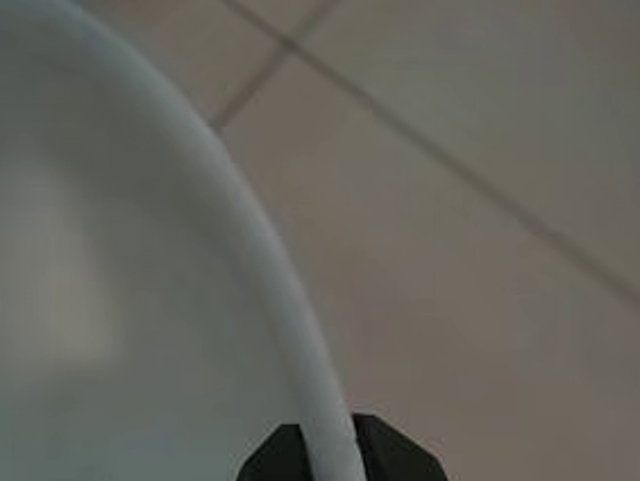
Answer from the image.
[INFO] point-to-point distance point (520,243)–point (309,346) (metres): 0.765
[INFO] depth at point (26,89) (metres): 0.115
[INFO] distance camera to point (309,346) (metres): 0.083
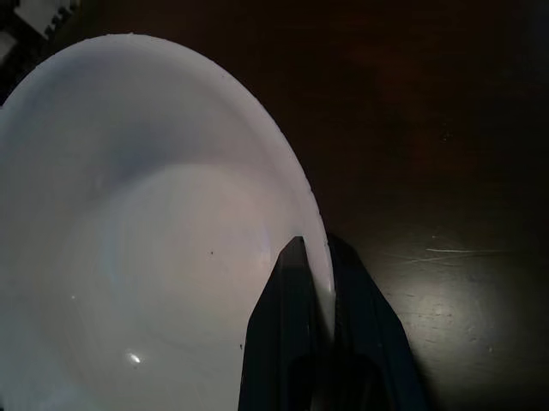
[INFO] point-to-point distance point (177,191)–point (169,187) (metres): 0.004
[INFO] depth at point (234,117) (metres): 0.093
[INFO] distance camera to point (177,191) (metres): 0.130
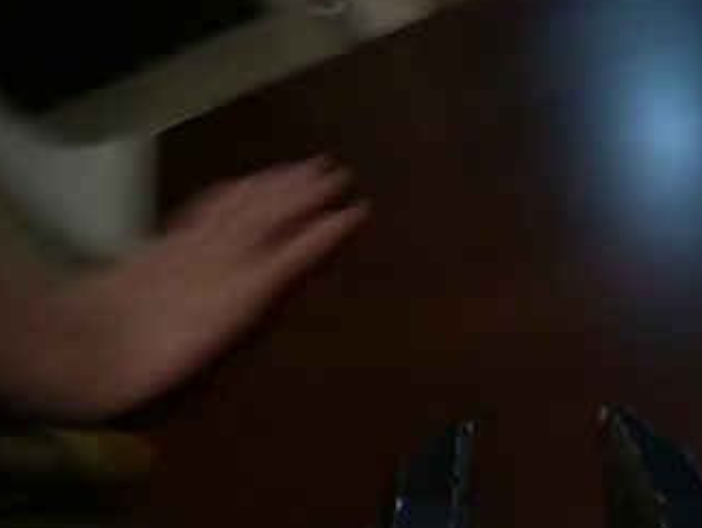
[INFO] point-to-point distance point (611,337)–point (251,257) (metres): 0.158
[INFO] depth at point (48,344) (metres): 0.325
[INFO] distance camera to point (159,394) (metres): 0.360
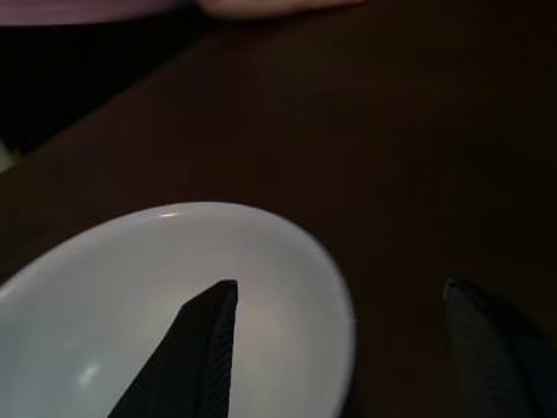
[INFO] point-to-point distance point (50,222)–point (284,265) (metres): 0.210
[INFO] depth at point (50,222) (metres): 0.364
[INFO] distance camera to point (136,222) (metres): 0.241
